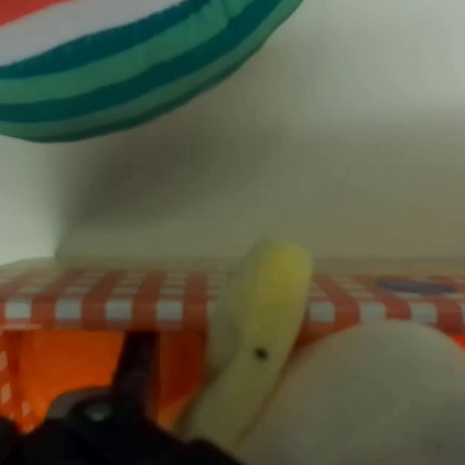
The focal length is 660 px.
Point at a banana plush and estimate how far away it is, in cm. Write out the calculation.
Position in the image: (261, 305)
Opposite edges: (209, 329), (287, 360)
Size in the image = sqrt((287 - 209)^2 + (360 - 329)^2) = 84 px
Real size: about 1.7 cm
Distance = focal length * real size / size in the image = 660 * 1.7 / 84 = 13.4 cm
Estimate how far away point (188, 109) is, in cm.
22.2
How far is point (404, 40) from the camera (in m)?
0.215
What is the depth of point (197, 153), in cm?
22.7
